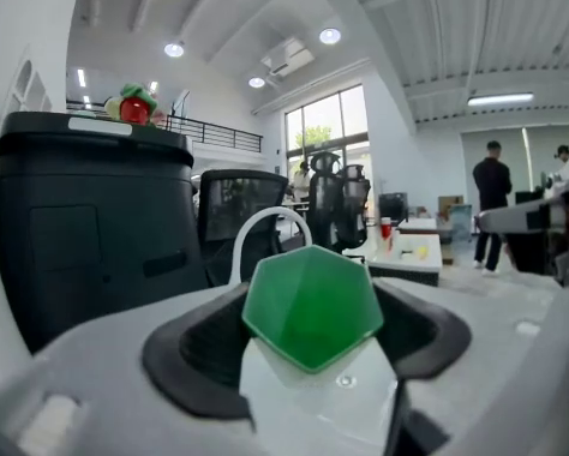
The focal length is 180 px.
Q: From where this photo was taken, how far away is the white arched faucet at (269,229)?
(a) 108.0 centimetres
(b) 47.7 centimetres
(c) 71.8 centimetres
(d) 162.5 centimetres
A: a
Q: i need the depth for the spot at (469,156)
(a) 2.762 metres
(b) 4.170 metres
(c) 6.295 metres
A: a
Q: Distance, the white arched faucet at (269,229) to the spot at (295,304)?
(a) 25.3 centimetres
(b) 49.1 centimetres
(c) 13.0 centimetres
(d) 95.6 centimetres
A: d
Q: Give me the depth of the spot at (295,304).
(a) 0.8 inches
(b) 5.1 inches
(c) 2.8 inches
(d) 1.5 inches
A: b
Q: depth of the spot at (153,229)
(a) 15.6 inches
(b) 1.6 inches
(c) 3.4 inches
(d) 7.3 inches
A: a
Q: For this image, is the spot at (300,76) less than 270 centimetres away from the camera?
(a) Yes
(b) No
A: b
